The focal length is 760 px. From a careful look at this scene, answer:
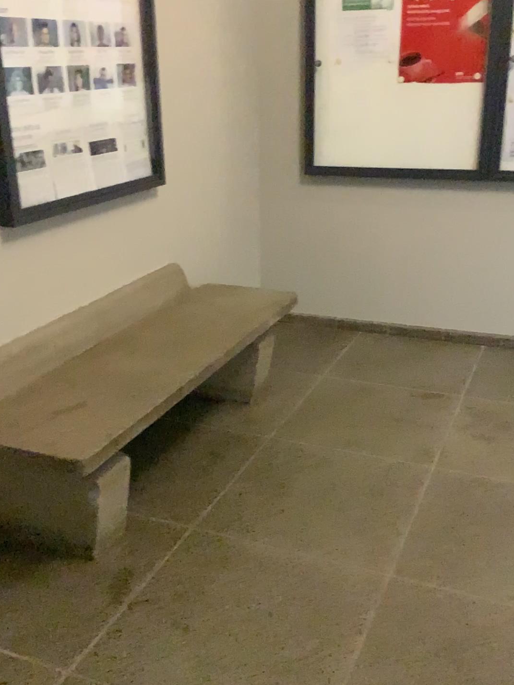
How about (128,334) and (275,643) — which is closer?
(275,643)

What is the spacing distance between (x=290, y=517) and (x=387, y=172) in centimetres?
212

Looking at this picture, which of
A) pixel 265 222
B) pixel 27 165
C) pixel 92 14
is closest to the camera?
pixel 27 165

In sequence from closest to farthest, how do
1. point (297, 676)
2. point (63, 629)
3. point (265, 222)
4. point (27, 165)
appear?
1. point (297, 676)
2. point (63, 629)
3. point (27, 165)
4. point (265, 222)

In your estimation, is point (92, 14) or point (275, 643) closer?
point (275, 643)

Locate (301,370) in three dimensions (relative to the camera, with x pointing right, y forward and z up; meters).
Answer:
(0.22, 3.83, -0.14)

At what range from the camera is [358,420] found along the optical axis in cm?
330

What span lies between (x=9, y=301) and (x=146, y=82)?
45.0 inches

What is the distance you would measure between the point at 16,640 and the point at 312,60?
3101 mm

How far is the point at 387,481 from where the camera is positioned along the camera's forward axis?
2830mm

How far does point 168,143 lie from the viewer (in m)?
3.38

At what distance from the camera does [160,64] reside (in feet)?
10.6

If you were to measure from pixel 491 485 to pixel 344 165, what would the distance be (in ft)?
6.62

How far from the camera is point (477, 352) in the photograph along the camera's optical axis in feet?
13.1

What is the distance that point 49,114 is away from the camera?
263 centimetres

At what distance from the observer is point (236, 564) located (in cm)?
239

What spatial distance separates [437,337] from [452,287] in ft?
0.97

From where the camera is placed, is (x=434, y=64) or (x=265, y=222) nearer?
(x=434, y=64)

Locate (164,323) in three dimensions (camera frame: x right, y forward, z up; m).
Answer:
(-0.39, 3.20, 0.08)

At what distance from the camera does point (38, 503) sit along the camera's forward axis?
7.98 feet

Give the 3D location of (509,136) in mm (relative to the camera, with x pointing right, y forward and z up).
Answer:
(1233, 3708, 1005)

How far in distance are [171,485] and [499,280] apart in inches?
83.6

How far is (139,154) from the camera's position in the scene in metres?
3.18
